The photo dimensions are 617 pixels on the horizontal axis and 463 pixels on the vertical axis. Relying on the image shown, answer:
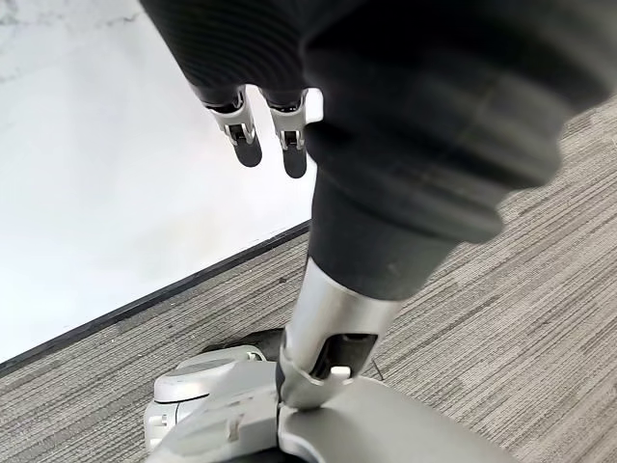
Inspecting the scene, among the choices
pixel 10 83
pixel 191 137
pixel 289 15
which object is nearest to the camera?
pixel 289 15

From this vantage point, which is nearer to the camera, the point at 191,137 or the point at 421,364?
the point at 191,137

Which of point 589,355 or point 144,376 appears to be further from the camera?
point 589,355

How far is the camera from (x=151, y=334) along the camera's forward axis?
511mm

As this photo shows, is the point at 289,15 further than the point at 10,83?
No

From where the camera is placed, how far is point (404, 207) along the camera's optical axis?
0.061 m

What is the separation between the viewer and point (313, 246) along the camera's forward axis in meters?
0.077

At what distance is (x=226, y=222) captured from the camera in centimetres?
45.6

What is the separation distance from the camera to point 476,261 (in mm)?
685

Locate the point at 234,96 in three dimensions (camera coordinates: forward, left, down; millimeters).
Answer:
(131, 35, -65)

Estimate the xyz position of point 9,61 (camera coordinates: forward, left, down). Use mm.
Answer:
(209, 215, -131)

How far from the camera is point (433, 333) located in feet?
2.072

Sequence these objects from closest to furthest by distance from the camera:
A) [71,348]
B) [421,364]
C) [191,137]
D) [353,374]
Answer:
1. [353,374]
2. [191,137]
3. [71,348]
4. [421,364]

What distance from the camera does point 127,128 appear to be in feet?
0.925

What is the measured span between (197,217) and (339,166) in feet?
1.283

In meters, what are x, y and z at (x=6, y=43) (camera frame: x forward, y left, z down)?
(0.201, 0.209, -0.138)

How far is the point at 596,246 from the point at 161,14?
1.029 metres

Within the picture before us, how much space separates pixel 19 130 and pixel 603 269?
1110 mm

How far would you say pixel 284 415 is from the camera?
10.6 cm

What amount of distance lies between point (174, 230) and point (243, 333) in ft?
0.754

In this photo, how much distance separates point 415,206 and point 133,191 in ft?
1.165

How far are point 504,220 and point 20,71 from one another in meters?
0.832

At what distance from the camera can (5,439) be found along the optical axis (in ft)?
1.458
